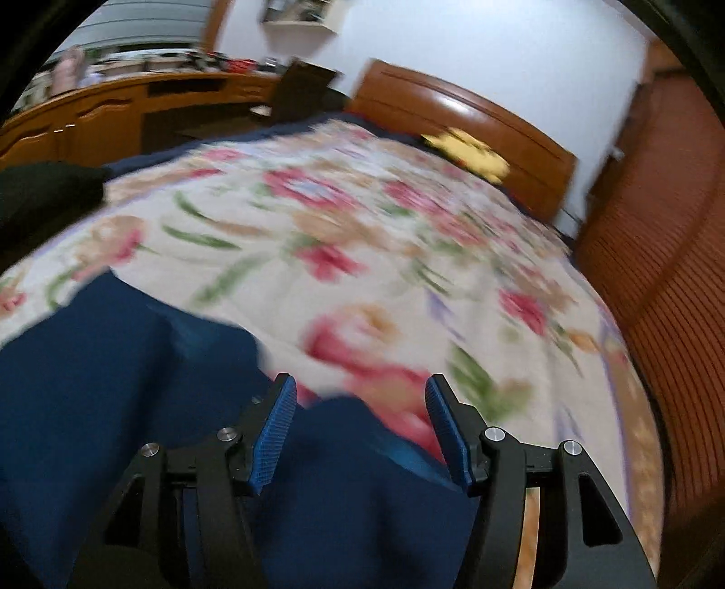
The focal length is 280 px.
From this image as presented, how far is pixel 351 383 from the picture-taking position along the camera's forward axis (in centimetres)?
27.8

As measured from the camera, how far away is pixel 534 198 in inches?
53.18

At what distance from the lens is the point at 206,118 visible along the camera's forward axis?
41.45 inches

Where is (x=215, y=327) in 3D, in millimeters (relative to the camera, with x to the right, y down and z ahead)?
(-130, 13, 236)

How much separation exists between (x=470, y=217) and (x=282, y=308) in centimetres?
71.9

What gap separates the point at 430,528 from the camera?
166mm

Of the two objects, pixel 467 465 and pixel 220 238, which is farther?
pixel 220 238

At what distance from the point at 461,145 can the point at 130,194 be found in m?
1.430

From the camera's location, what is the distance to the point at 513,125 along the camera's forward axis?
3.945ft

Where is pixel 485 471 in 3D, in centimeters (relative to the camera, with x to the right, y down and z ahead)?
(3.5, 4.4, 6.6)

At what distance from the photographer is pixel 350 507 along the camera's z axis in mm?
167

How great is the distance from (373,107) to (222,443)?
1803mm

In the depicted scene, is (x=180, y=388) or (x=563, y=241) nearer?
(x=180, y=388)

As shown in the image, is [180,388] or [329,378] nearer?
[180,388]

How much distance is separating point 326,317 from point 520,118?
1698mm

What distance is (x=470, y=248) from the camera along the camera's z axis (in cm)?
61.9

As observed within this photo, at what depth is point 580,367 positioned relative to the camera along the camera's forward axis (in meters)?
0.414
